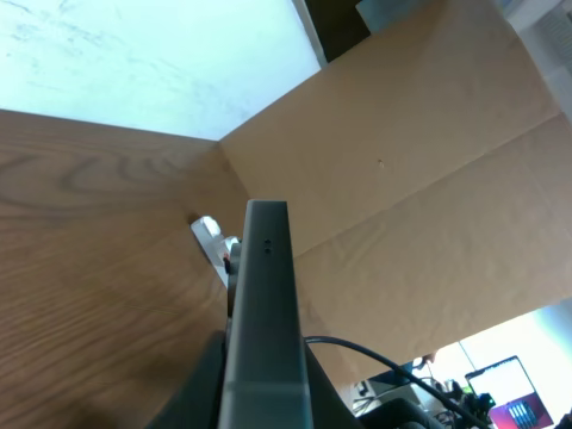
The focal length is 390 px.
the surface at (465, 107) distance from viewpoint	98.2 cm
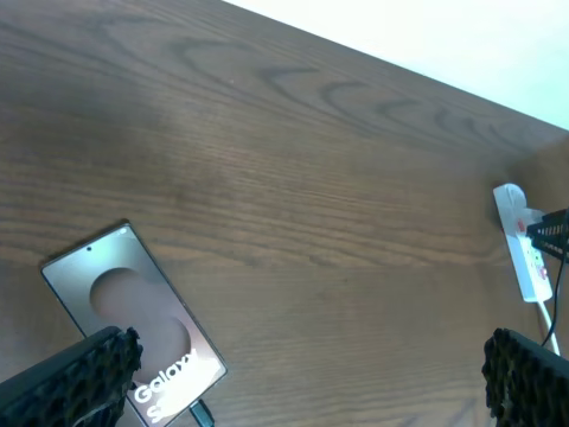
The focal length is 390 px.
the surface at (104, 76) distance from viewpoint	39.9 cm
